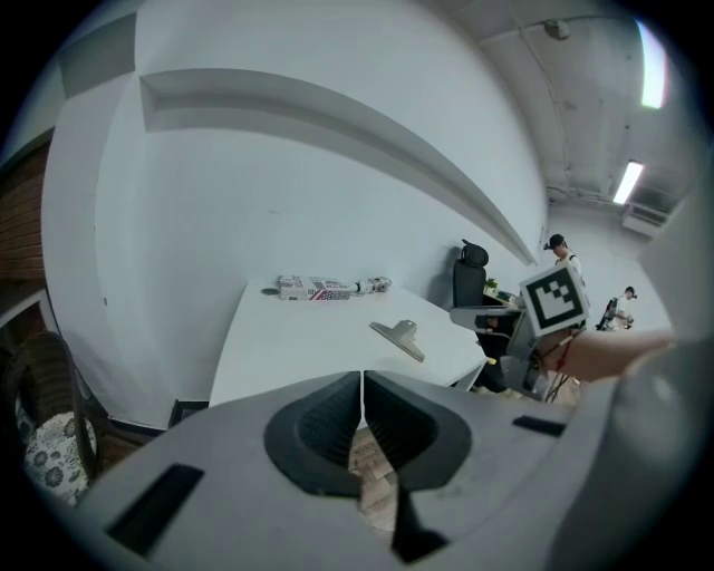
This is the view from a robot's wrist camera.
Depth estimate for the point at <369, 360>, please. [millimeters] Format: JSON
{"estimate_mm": 336}
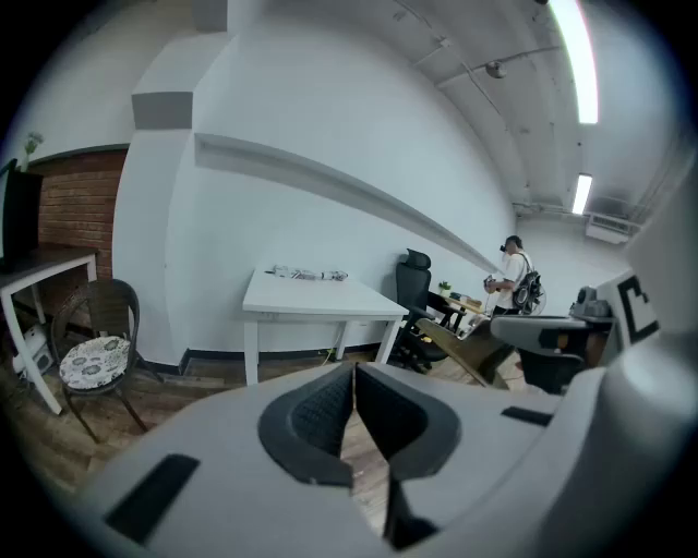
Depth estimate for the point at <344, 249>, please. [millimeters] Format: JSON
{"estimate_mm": 1285}
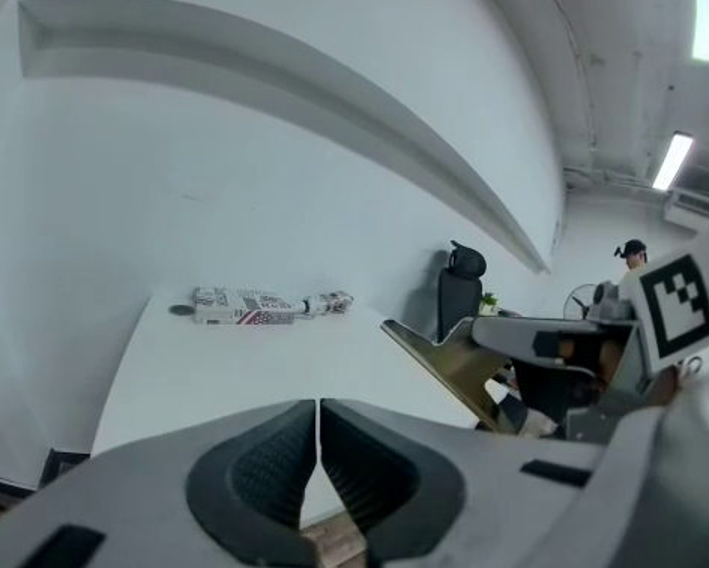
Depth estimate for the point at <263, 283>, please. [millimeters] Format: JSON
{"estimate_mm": 680}
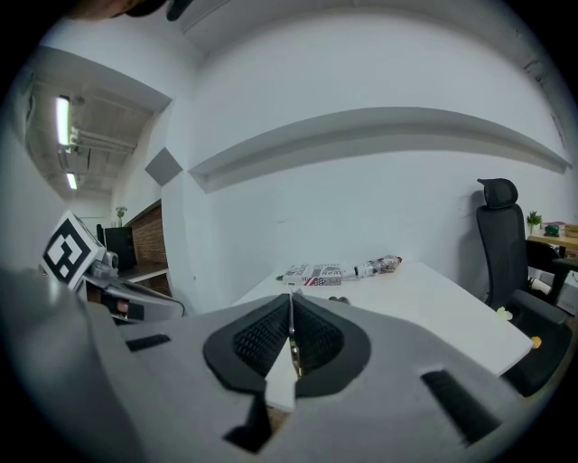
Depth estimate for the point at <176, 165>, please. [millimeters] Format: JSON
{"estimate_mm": 737}
